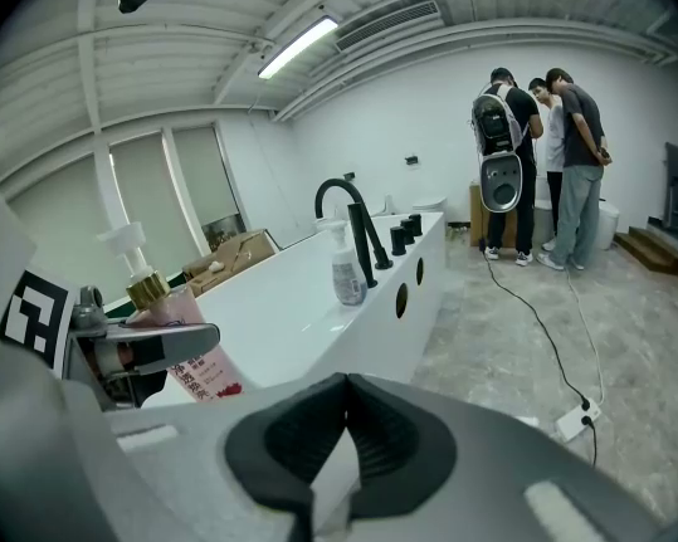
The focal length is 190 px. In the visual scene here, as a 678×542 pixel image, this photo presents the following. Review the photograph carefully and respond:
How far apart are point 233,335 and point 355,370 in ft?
2.077

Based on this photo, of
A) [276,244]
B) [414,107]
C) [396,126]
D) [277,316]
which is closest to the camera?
[277,316]

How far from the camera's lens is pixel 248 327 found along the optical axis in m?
0.803

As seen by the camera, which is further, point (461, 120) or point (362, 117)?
point (362, 117)

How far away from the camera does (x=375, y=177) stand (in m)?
3.007

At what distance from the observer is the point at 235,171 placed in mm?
2768

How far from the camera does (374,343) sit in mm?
418

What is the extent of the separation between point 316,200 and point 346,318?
1.380 ft

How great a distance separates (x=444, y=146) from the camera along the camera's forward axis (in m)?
2.193

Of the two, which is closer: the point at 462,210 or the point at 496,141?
the point at 496,141

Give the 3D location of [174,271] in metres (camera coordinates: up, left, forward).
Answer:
(0.025, 2.374, 2.284)

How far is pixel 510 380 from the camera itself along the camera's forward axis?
55.7 centimetres

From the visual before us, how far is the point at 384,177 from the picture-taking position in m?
2.921

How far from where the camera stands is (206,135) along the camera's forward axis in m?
2.406

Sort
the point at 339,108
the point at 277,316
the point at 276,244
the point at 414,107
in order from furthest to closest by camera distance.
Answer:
the point at 339,108 > the point at 414,107 > the point at 276,244 > the point at 277,316

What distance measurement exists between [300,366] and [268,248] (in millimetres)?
1681

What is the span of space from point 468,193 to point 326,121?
2703 mm

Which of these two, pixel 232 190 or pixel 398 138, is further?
pixel 232 190

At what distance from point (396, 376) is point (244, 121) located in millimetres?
4124

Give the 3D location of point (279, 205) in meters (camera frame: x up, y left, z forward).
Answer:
(1.237, 1.118, 3.450)

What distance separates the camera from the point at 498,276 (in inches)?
49.05

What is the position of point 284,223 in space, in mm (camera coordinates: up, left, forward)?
(922, 1041, 3568)

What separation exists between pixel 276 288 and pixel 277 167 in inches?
126.89
